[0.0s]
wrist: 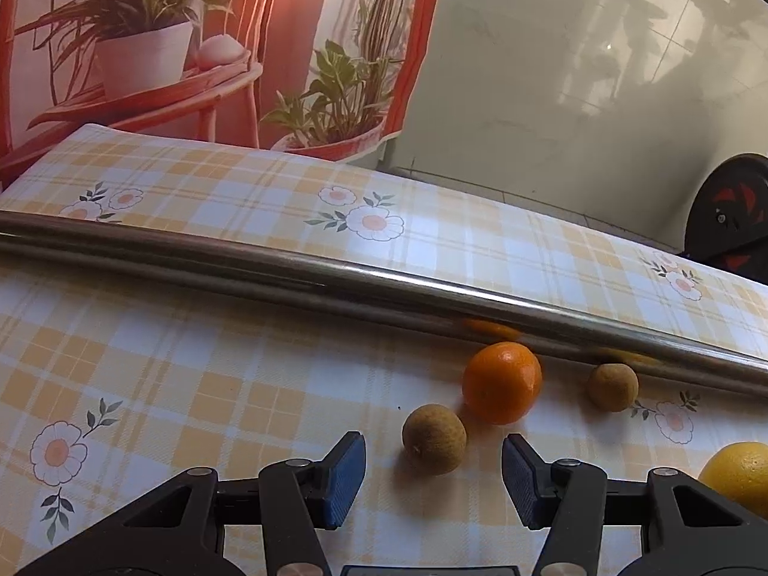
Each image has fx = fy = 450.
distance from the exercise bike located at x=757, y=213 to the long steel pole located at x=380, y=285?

1168mm

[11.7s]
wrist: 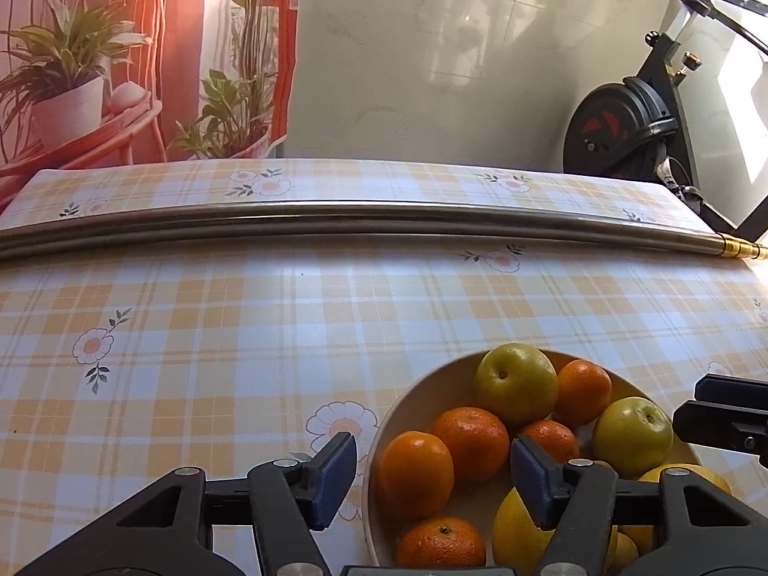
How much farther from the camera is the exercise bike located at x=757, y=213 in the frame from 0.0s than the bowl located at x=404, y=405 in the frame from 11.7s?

699mm

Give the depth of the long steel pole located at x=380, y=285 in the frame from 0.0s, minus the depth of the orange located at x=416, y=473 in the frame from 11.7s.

31mm

